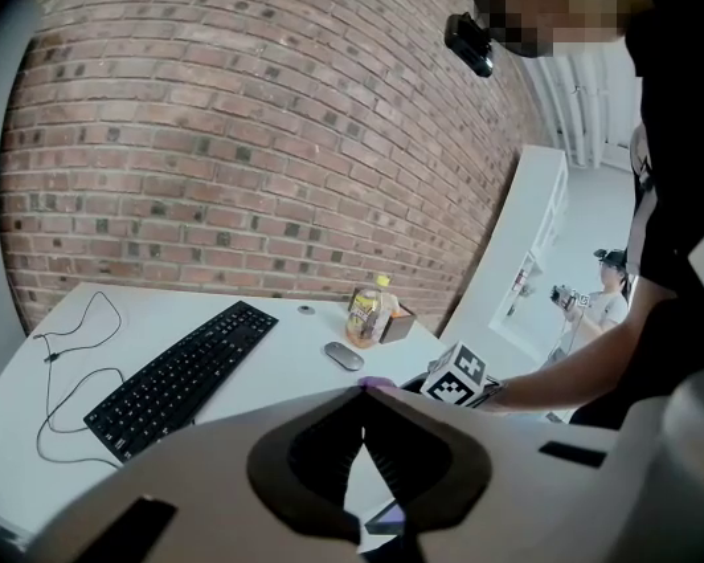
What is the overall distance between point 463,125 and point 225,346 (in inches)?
46.50

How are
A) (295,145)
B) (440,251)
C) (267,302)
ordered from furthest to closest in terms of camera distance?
(440,251) → (267,302) → (295,145)

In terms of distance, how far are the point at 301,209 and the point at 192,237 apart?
0.323 m

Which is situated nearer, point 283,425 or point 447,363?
point 283,425

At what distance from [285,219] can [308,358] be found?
404 mm

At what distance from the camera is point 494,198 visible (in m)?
1.024

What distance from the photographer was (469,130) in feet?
2.375

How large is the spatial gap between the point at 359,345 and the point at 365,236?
1.325 ft

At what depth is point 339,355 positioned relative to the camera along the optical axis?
1.517ft

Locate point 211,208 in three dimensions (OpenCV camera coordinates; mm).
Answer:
(-380, -198, 467)

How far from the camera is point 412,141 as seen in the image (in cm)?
64.2

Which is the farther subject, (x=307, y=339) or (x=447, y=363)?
(x=307, y=339)

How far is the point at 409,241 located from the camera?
85.8 centimetres

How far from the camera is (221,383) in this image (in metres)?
0.300

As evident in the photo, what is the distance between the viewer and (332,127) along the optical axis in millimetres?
515

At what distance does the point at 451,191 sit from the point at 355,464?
3.427ft

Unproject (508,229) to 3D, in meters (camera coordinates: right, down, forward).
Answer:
(0.923, -0.318, 0.977)

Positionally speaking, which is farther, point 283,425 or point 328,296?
point 328,296

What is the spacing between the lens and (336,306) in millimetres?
742

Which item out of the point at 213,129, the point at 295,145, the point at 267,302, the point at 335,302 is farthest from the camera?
the point at 335,302

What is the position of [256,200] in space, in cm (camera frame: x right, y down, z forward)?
(-27.0, -22.8, 51.7)

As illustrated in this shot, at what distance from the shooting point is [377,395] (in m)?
0.093

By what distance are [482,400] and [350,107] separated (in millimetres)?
783
